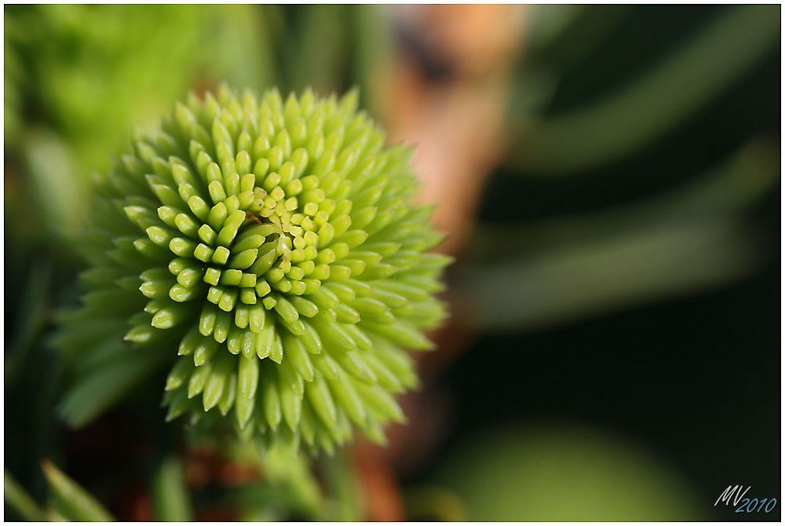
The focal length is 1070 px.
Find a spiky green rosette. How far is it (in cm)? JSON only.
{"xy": [261, 271], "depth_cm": 7.1}
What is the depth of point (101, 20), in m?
0.09
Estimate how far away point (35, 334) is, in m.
0.08
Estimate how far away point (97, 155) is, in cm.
9.2
